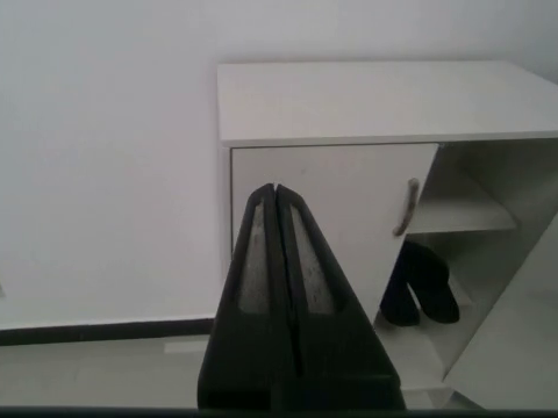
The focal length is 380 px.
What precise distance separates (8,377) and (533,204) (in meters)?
1.09

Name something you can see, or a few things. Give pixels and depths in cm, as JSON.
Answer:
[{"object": "shelf", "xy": [466, 215], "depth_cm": 59.6}]

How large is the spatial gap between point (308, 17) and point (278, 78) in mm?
117

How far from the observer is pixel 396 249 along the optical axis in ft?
1.63

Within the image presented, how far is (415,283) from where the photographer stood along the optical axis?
0.73 m

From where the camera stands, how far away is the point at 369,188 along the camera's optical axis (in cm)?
42.5

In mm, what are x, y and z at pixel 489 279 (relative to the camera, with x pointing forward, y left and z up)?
(661, -346, -117)

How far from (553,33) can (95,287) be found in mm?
947

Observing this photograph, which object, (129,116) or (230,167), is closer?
(230,167)

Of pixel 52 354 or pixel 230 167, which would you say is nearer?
pixel 230 167

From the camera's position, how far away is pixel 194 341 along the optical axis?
3.031 feet

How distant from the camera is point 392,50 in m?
0.60

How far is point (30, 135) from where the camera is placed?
22.59 inches

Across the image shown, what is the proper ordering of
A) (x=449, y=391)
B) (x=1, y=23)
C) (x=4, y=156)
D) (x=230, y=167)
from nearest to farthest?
1. (x=230, y=167)
2. (x=1, y=23)
3. (x=4, y=156)
4. (x=449, y=391)

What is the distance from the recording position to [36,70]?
0.52 meters

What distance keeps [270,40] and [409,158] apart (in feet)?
0.93

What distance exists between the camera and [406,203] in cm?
45.1

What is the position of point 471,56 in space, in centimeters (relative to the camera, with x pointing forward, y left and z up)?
(62.4, -29.7, 23.8)
